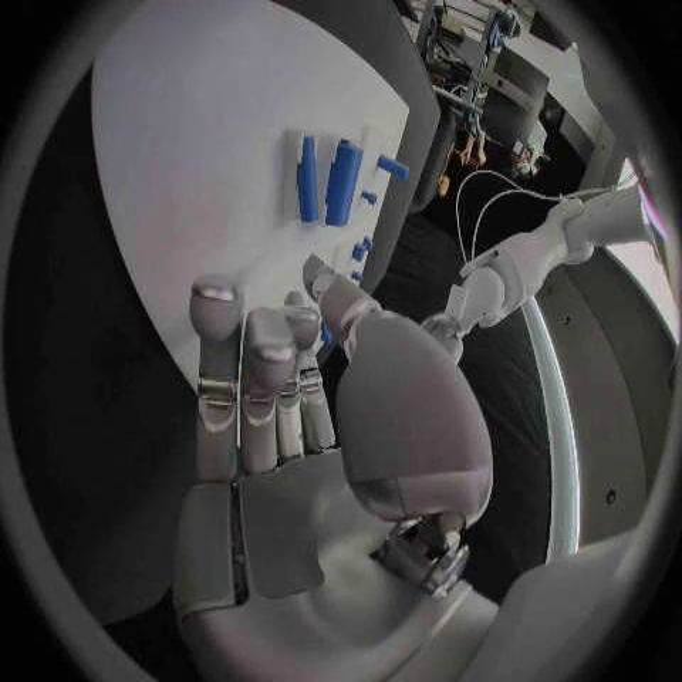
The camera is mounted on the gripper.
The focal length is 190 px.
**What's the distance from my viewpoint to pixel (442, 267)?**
182.4 cm, roughly.

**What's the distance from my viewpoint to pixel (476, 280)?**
28.8 cm, roughly.

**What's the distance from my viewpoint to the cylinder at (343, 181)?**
14.0 cm, roughly.

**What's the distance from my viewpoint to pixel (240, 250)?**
12.2 cm, roughly.

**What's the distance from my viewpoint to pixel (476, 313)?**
29.0 cm, roughly.

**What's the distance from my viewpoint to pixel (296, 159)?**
12.0 cm, roughly.

